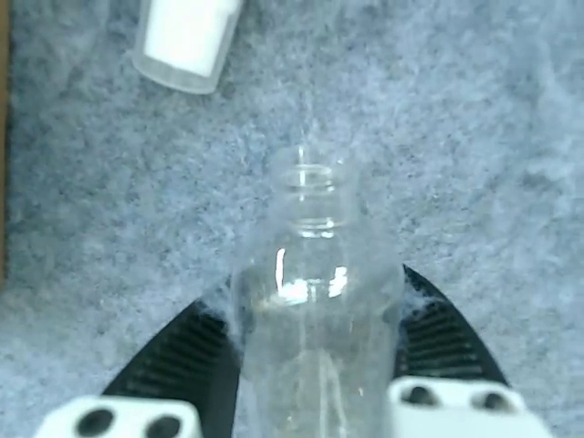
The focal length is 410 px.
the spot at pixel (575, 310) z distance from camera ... 12 cm.
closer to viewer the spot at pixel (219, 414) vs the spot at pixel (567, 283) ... The spot at pixel (219, 414).
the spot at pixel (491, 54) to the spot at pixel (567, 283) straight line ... 7 cm.
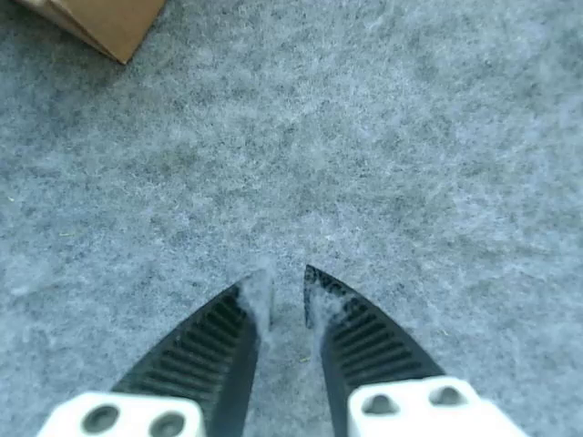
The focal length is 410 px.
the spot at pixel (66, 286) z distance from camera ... 14 cm.
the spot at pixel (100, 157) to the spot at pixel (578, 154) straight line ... 15 cm.
